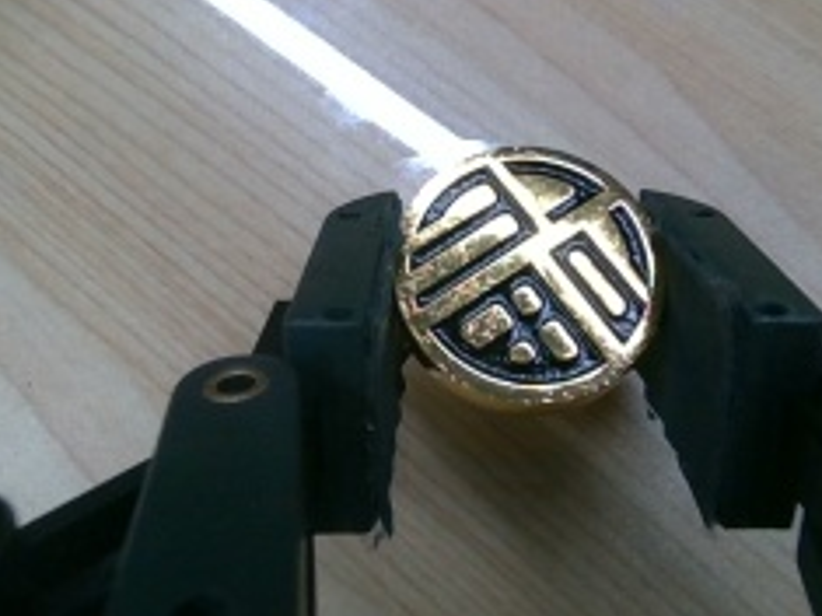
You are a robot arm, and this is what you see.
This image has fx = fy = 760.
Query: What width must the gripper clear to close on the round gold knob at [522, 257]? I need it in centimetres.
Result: ~2.8 cm
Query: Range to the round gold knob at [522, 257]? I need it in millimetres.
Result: ~82 mm
